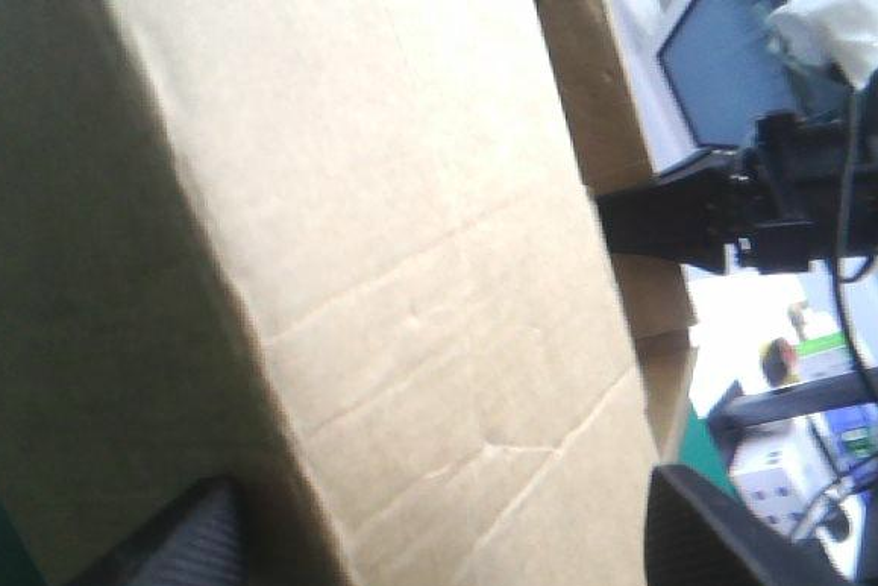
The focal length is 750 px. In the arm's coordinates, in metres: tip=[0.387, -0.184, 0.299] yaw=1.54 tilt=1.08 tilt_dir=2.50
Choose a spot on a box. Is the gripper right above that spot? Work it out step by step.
Box: at (282, 249)
Where the gripper would land: (382, 538)
Offset right in the image ≈ -0.030 m
Offset up in the image ≈ 0.041 m
Image right, in the arm's axes = (cos(yaw), sin(yaw)) = (cos(1.54), sin(1.54)) = (0.031, 1.000)
Image up, in the arm's axes = (-sin(yaw), cos(yaw)) = (-1.000, 0.031)
Move = offset right × image right + offset up × image up = -0.030 × (0.031, 1.000) + 0.041 × (-1.000, 0.031) = (-0.042, -0.029) m
Goal = tip + move = (0.387, -0.184) + (-0.042, -0.029) = (0.345, -0.213) m
Distance to move = √((-0.042)² + (-0.029)²) = 0.051 m
Lined up (within 0.02 m)? 0.051 ≥ 0.02, so no
